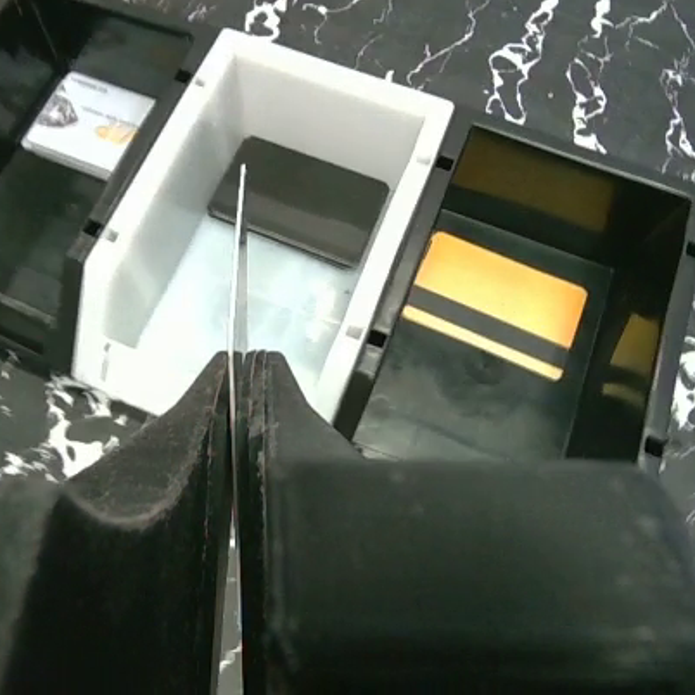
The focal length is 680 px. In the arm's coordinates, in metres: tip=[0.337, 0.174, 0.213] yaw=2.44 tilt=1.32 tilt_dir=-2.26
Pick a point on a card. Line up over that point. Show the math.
Card: pixel (92, 116)
Going straight down, the gripper lands at: (273, 494)
Offset right in the picture ~ -0.104 m
Offset up in the picture ~ 0.212 m
Picture right, in the arm's axes = (cos(yaw), sin(yaw)) = (cos(2.44), sin(2.44)) = (-0.764, 0.645)
Picture up, in the arm's axes = (-sin(yaw), cos(yaw)) = (-0.645, -0.764)
Move = offset right * picture right + offset up * picture up = -0.104 * (-0.764, 0.645) + 0.212 * (-0.645, -0.764) = (-0.057, -0.229) m
Goal = tip + move = (0.337, 0.174) + (-0.057, -0.229) = (0.280, -0.055) m
Length of the move = sqrt((-0.057)**2 + (-0.229)**2) = 0.236 m
Lined up before moving (within 0.02 m)? 0.236 >= 0.02, so no
